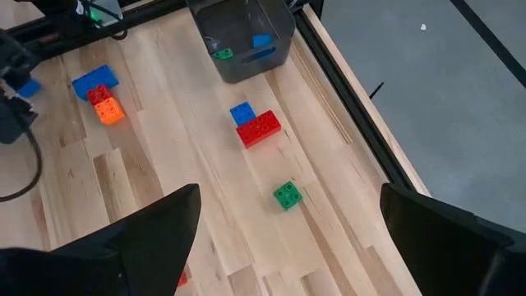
Point to a grey bin, then give the depth in inches. (Use "not visible" if it's out of view.)
Answer: x=246, y=37, 19 inches
